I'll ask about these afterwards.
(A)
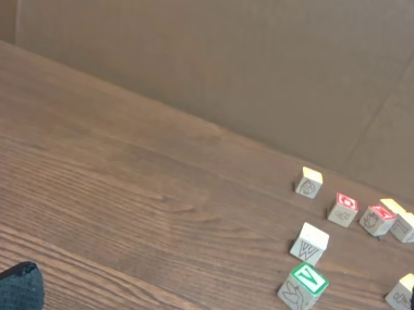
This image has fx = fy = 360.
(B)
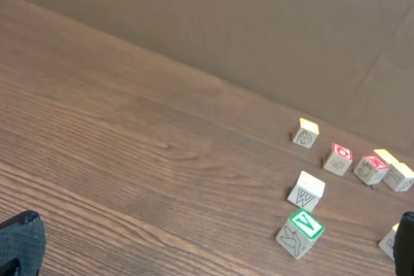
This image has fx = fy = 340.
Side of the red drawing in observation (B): right.
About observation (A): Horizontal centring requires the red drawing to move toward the left.
